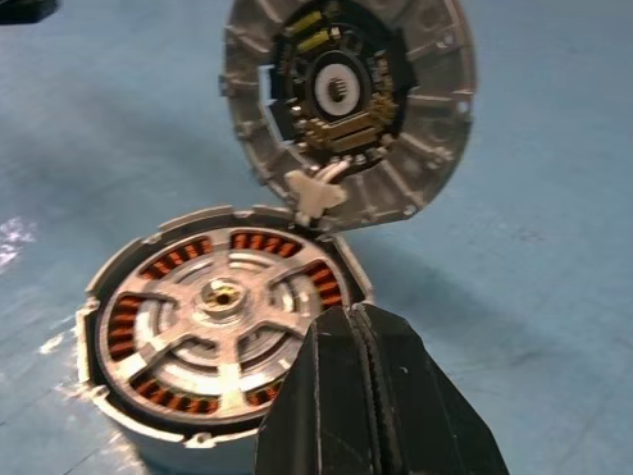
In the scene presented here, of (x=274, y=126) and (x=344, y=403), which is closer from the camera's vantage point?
(x=344, y=403)

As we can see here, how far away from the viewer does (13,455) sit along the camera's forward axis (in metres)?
0.161

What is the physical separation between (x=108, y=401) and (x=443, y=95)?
0.128m

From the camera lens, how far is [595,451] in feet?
0.518

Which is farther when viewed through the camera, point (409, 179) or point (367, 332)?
point (409, 179)

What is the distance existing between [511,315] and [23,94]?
0.329 m

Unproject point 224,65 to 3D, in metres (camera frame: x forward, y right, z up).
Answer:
(0.186, -0.033, 0.062)

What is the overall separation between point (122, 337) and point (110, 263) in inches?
1.14

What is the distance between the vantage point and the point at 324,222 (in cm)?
18.3

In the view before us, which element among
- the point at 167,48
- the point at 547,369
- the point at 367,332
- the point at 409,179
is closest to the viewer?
the point at 367,332

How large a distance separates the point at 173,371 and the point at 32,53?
1.086 feet

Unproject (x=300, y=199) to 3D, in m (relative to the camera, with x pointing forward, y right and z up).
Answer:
(0.186, -0.006, 0.014)

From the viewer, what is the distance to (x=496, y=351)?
18.4cm

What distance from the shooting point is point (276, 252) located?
0.621 ft

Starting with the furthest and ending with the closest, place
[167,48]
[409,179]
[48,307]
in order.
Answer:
[167,48]
[48,307]
[409,179]

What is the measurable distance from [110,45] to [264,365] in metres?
0.319

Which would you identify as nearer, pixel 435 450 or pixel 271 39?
pixel 435 450

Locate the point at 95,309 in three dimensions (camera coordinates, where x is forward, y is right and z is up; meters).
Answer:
(0.163, -0.073, -0.024)

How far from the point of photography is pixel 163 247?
18.9 centimetres

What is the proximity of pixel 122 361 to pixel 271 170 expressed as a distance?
8.7cm

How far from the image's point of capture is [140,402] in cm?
14.1

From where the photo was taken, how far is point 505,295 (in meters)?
0.202

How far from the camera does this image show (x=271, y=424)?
0.072m
